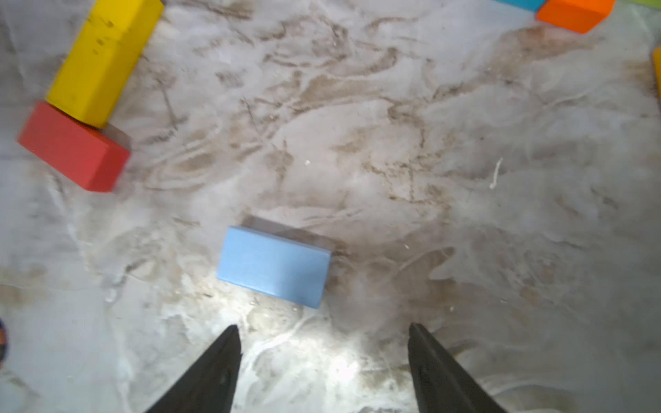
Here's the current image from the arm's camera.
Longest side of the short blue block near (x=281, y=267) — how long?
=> Around 2.4 in.
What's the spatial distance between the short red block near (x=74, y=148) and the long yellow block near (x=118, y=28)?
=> Around 3.0 in.
